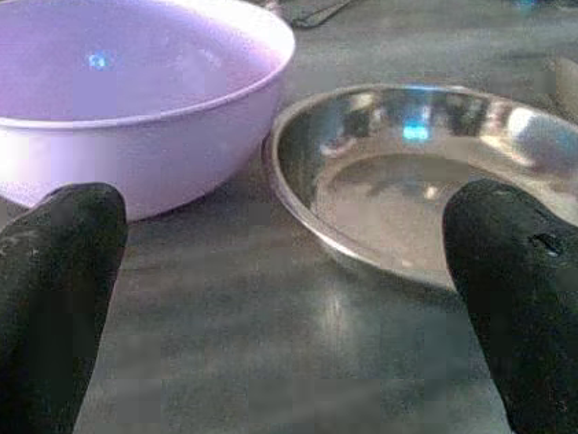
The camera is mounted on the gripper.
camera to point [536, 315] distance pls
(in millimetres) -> Point [536, 315] sits about 73 mm away.
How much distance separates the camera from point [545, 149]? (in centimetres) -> I'd estimate 24.4 cm.
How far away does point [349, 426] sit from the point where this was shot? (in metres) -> Depth: 0.155 m.
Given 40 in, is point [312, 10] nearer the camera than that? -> Yep
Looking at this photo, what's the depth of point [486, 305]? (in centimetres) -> That's 8.8 cm.
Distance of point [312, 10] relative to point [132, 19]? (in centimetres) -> It's about 22.8 cm.
